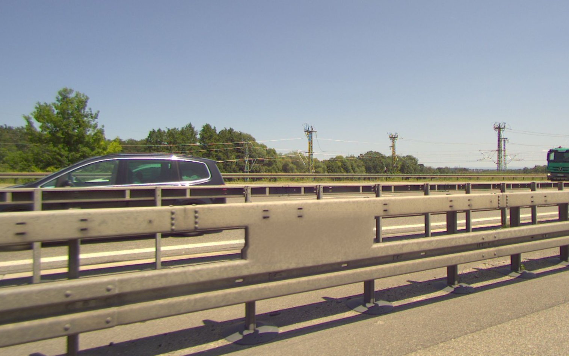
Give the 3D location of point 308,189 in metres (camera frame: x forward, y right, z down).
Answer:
(6.68, 0.44, 0.19)

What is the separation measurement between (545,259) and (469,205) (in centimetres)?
235

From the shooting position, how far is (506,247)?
4.36m

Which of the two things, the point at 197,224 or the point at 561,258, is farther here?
the point at 561,258

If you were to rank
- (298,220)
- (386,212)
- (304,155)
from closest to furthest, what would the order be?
(298,220)
(386,212)
(304,155)

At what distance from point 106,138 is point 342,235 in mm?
26402

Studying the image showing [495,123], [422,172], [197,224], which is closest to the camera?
[197,224]

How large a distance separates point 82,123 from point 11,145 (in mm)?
4469

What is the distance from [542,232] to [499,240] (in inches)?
34.6

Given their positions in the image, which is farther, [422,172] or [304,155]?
[304,155]

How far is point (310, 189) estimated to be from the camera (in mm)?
6671

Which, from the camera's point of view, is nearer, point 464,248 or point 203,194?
point 464,248

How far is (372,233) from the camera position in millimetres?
7066

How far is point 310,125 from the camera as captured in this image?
6024 centimetres

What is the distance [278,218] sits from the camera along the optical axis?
3239mm

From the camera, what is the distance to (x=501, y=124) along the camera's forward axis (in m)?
75.5

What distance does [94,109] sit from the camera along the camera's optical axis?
93.9 ft

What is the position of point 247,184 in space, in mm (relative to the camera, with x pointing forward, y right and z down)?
(5952, -574, 94)

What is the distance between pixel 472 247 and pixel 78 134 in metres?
29.2

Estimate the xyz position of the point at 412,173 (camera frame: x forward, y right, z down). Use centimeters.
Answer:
(3570, 1269, -44)

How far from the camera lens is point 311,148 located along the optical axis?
199 feet

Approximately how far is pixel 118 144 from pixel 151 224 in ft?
96.4

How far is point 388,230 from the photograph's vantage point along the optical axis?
8.62 metres
